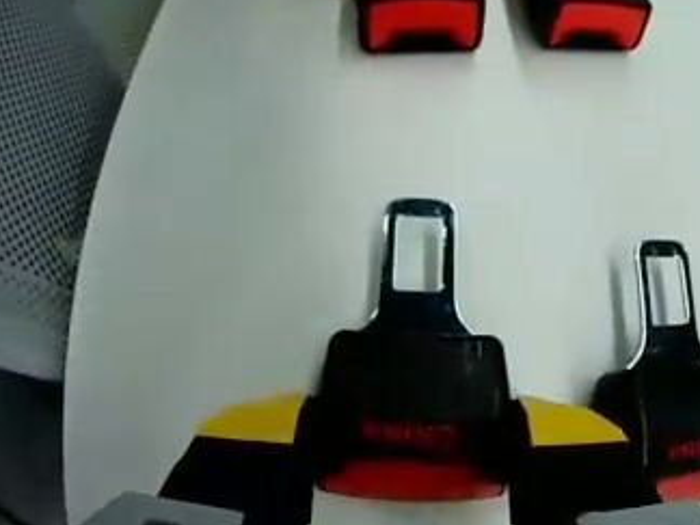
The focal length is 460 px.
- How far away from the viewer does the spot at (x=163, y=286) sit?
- 15.9 centimeters.
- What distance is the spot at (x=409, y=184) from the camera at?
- 16.2 centimeters.
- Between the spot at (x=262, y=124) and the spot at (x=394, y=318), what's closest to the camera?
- The spot at (x=394, y=318).
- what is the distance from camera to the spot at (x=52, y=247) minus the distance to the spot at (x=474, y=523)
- 5.0 centimeters.
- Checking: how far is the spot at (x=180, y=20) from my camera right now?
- 20.2 centimeters.
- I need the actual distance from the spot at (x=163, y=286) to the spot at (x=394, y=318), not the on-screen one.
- 8.5 centimeters.
